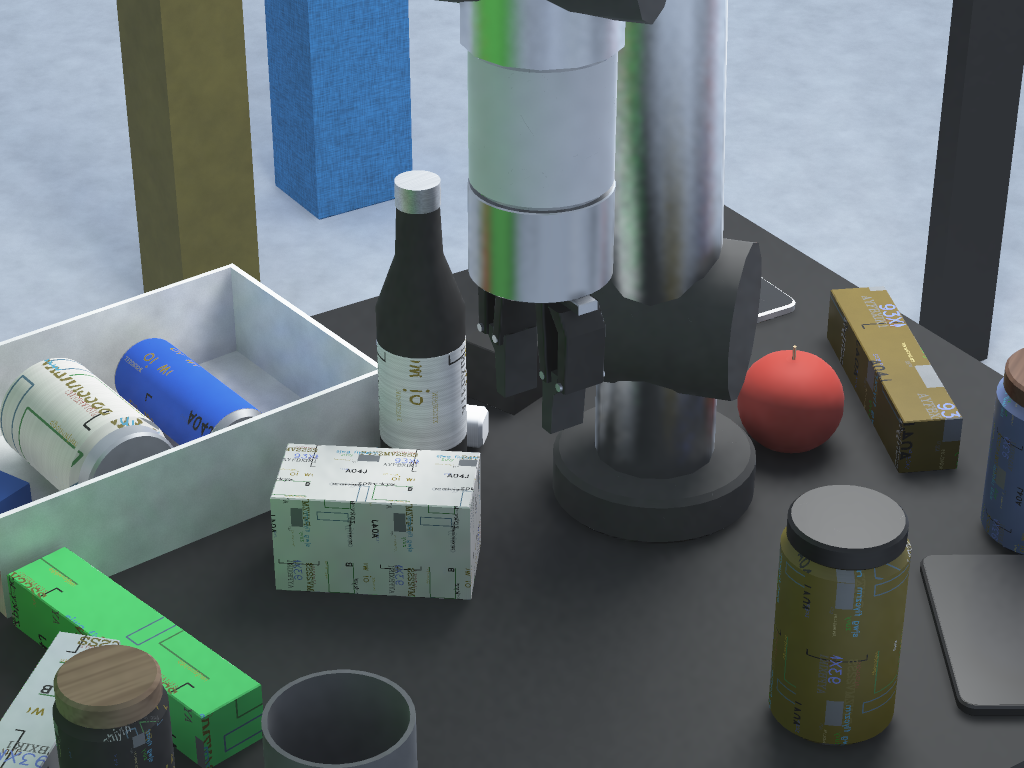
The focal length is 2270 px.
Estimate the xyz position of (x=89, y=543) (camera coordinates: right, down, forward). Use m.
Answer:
(-0.273, 0.103, 1.464)

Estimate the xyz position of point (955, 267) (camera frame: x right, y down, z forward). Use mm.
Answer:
(580, -152, 2967)

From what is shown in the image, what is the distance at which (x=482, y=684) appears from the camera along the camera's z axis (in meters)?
1.39

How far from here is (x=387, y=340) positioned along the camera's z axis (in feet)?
4.93

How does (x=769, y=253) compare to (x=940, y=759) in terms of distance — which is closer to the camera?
(x=940, y=759)

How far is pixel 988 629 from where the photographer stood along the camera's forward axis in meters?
1.42

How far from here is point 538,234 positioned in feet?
3.68

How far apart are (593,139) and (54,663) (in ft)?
1.43

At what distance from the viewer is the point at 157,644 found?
1357mm

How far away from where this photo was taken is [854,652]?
4.253 feet

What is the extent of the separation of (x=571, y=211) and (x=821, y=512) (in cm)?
27.9

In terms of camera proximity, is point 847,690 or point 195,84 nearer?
point 847,690

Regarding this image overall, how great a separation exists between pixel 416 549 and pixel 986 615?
364 mm

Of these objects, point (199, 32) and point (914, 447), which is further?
point (199, 32)

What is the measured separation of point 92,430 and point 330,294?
1.76 m

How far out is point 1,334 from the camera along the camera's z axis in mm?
3153

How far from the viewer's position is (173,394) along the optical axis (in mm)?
1588
